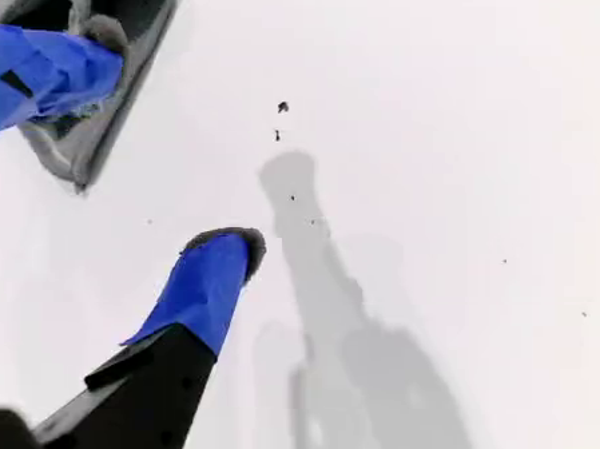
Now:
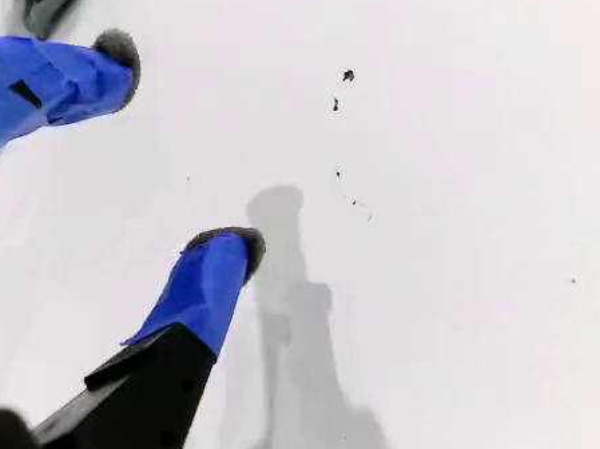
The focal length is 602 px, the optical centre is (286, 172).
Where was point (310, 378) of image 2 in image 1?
[324, 391]
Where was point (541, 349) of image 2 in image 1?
[508, 334]
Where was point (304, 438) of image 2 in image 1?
[328, 443]
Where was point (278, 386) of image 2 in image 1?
[297, 403]
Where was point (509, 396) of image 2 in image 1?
[490, 377]
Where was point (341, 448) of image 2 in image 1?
[361, 445]
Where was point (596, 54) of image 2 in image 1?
[510, 87]
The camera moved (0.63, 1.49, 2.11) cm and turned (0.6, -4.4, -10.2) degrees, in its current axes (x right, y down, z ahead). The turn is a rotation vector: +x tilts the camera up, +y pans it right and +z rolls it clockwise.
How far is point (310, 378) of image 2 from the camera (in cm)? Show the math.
Same point in image 1: (324, 391)
Lens distortion: small
Corrected for the turn = (324, 391) rotated by (-0.6, 4.4, 10.2) degrees = (330, 407)
Shift in y = 407 - 378 = 29 px
Pixels from centre = 407 - 172 = 235 px
Depth = (focal length × move down - pixels from centre × move ahead) / shift = (602 × 1.49 - 235 × 2.11) / 29 = (896.98 - 495.85) / 29 = 401.13 / 29 = 13.8 cm
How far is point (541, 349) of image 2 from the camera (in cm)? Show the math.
Same point in image 1: (508, 334)
Lens distortion: small
Corrected for the turn = (508, 334) rotated by (-0.6, 4.4, 10.2) degrees = (528, 388)
Shift in y = 388 - 349 = 39 px
Pixels from centre = 388 - 172 = 216 px
Depth = (focal length × move down - pixels from centre × move ahead) / shift = (602 × 1.49 - 216 × 2.11) / 39 = (896.98 - 455.76) / 39 = 441.22 / 39 = 11.3 cm
